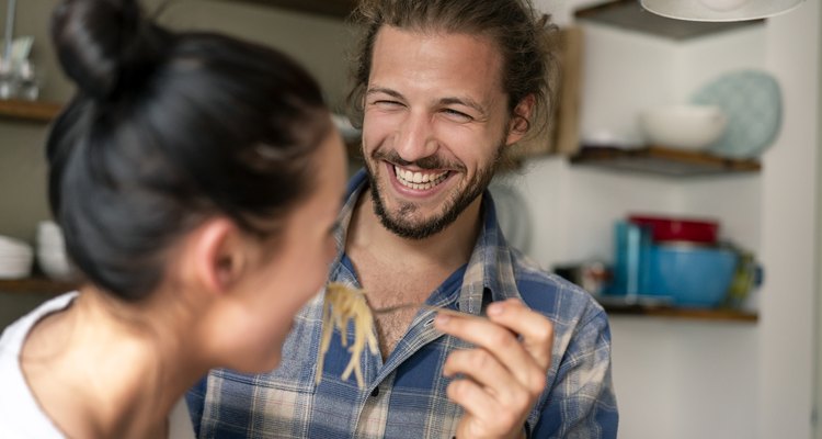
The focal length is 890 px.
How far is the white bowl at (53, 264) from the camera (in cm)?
312.4
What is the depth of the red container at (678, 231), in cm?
375.6
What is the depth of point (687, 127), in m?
3.736
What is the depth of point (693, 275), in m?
3.697
